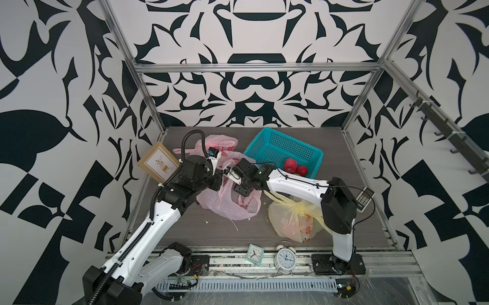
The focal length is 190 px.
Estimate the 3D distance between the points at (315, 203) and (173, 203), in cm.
37.2
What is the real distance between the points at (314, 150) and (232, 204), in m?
0.51
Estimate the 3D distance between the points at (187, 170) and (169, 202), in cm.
10.0
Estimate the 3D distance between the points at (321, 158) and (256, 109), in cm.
46.9
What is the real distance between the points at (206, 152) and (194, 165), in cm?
10.1
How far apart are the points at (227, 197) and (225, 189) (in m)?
0.04
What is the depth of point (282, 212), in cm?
76.7
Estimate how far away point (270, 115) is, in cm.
120.7
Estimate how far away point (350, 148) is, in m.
1.19
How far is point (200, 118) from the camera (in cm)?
121.3
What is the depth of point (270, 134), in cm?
109.1
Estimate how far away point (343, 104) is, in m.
1.14
